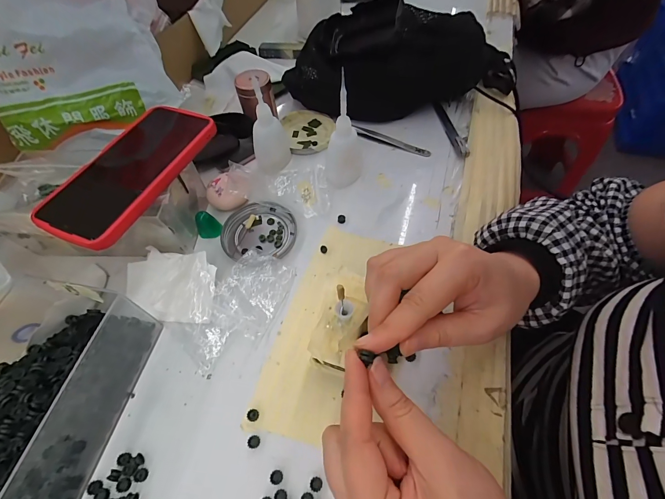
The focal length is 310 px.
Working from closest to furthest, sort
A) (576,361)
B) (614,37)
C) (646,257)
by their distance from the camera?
1. (576,361)
2. (646,257)
3. (614,37)

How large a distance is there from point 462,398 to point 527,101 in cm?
94.7

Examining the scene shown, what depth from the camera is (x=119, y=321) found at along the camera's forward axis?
11.29 inches

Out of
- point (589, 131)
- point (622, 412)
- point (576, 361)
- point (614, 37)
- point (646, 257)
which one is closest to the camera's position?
point (622, 412)

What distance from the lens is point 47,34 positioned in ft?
1.091

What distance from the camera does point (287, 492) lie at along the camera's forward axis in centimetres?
22.2

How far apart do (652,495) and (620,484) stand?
16 millimetres

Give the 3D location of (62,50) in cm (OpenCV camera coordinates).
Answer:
(-29.7, -21.8, 34.3)

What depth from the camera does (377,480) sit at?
143 mm

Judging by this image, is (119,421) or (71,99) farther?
(71,99)

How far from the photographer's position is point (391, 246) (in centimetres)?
32.9

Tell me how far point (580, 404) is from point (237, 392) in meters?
0.259

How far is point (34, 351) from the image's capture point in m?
0.246

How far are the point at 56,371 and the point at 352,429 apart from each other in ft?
0.765

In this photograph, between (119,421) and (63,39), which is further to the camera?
(63,39)

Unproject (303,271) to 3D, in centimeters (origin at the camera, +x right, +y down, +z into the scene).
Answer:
(-2.9, 2.2, 31.7)

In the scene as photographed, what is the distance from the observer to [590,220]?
0.298 m

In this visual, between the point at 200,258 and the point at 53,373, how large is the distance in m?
0.134

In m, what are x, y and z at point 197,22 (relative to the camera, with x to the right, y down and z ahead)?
(-0.205, -0.344, 0.476)

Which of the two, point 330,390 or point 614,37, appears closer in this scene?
point 330,390

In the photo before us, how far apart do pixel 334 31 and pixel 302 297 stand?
32.9 cm

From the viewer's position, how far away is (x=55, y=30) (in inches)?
13.20

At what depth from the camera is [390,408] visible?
0.542 feet
